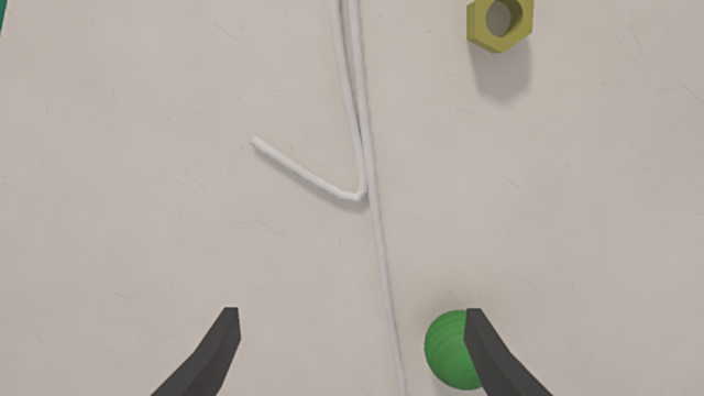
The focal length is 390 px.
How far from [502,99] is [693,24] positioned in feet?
0.386

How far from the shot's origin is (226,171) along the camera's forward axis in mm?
260

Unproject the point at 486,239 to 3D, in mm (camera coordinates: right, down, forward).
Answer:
(96, 29, 279)

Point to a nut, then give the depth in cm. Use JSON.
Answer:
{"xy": [513, 32], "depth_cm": 22.1}

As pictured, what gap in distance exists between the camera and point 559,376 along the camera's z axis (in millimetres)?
320

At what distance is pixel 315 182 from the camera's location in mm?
257

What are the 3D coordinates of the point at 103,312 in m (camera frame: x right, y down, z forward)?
(-0.186, 0.086, 0.295)

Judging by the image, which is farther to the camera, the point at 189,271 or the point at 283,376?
the point at 283,376

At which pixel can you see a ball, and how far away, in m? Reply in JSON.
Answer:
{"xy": [450, 352], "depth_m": 0.255}

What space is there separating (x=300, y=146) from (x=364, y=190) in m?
0.051

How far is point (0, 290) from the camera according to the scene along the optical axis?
0.944 ft

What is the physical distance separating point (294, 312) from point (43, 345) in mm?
197

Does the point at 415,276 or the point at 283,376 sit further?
the point at 283,376

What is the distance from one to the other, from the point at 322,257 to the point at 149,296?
0.437 feet

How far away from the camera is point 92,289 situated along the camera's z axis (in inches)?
11.35

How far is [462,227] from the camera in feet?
0.903

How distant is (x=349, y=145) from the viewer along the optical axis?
0.838 ft

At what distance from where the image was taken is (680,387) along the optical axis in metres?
0.325

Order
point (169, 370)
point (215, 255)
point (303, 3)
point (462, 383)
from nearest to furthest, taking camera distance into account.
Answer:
point (303, 3) → point (462, 383) → point (215, 255) → point (169, 370)
